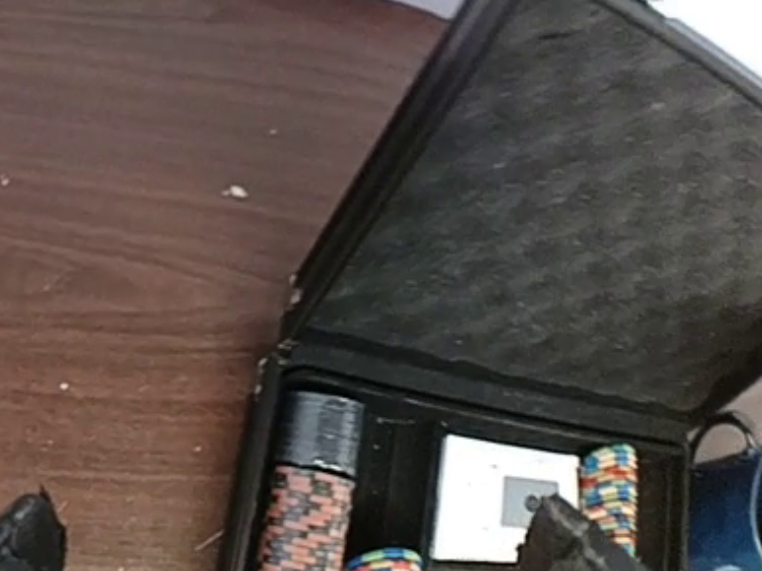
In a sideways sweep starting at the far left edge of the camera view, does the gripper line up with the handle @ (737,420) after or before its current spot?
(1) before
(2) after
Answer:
2
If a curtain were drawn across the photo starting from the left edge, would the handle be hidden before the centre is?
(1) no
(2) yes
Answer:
1
